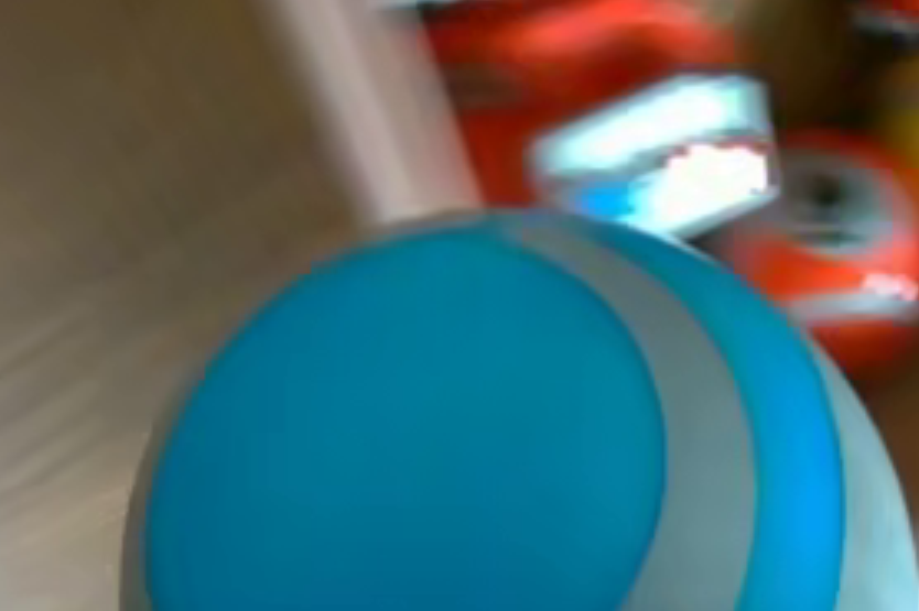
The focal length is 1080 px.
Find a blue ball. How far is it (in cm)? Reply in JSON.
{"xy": [517, 599], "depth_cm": 6.1}
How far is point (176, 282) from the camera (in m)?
0.239
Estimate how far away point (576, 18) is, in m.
0.176
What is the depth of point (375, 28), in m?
0.174
